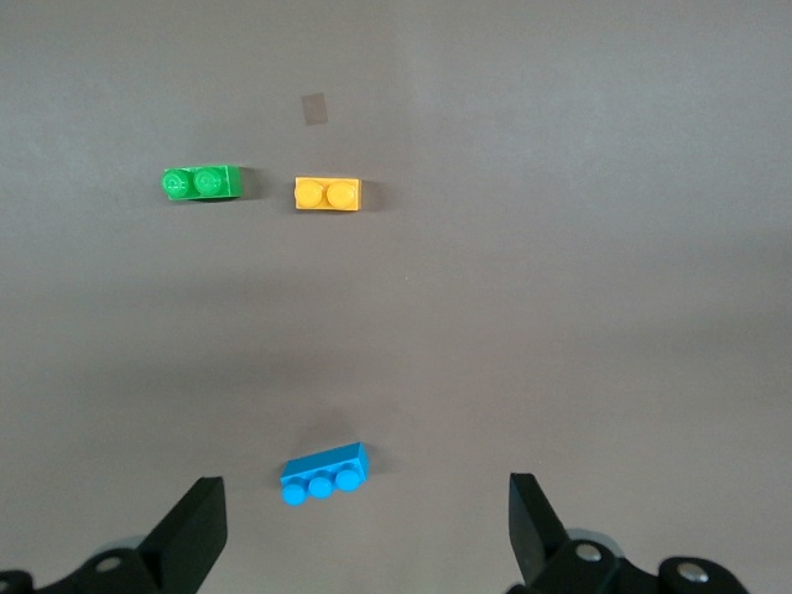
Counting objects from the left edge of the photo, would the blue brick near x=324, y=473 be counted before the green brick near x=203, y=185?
no
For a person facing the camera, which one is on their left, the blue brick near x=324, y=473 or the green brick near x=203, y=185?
the blue brick
